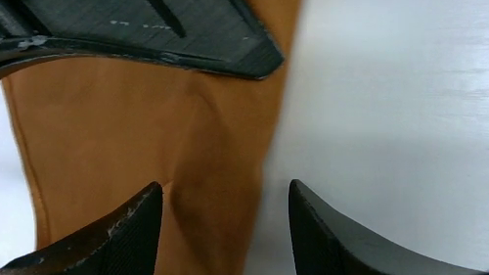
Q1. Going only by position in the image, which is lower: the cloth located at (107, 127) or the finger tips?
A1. The finger tips are lower in the image.

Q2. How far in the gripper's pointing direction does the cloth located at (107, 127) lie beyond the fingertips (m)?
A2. Approximately 0.061 m.

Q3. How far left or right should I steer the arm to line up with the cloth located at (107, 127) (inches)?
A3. That's 2.5 in left.

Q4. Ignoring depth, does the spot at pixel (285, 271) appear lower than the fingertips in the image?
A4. Yes.

